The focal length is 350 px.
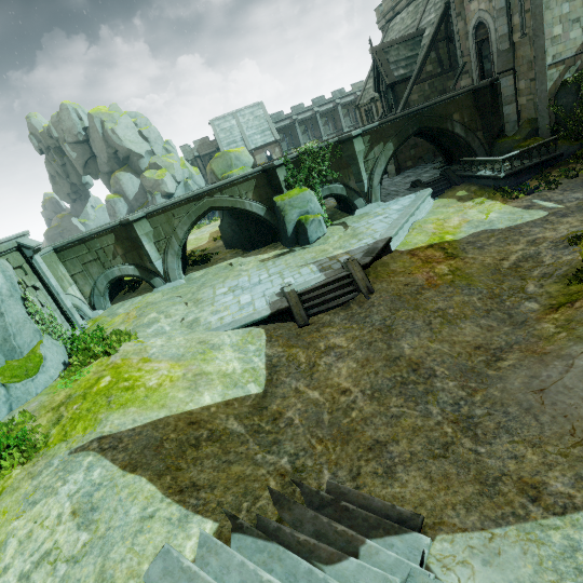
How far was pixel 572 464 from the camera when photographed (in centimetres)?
627

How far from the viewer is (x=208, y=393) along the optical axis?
10623 millimetres

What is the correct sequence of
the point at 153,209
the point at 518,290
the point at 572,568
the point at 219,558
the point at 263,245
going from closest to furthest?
the point at 572,568 → the point at 219,558 → the point at 518,290 → the point at 153,209 → the point at 263,245

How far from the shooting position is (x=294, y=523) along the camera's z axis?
678cm

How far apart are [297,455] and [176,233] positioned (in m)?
17.0

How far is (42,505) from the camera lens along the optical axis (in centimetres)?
775

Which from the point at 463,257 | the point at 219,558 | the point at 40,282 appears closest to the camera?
the point at 219,558

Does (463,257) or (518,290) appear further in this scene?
(463,257)

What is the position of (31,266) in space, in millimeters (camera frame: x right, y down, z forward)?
(-13482, -1339, 18020)

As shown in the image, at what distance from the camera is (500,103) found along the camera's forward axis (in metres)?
22.4

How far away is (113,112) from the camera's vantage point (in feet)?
156

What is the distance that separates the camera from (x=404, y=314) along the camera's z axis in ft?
40.6

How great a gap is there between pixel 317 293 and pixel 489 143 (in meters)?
18.0

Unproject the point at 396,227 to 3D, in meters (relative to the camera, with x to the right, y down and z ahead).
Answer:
(5.54, -3.39, 18.03)

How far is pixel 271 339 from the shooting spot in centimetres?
1327

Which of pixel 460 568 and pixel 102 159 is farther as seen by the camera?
pixel 102 159

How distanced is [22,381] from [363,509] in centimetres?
1159

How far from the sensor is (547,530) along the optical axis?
5533 mm

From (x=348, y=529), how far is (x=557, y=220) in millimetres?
16151

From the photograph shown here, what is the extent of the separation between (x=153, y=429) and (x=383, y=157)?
20.4 m

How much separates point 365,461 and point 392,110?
32.6 m

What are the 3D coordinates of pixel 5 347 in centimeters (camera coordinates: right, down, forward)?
(-998, 193, 1220)

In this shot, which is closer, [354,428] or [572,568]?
[572,568]
